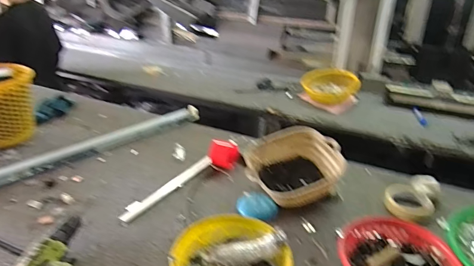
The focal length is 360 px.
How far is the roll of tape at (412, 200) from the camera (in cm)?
84.2
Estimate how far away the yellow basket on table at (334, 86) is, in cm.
169.4
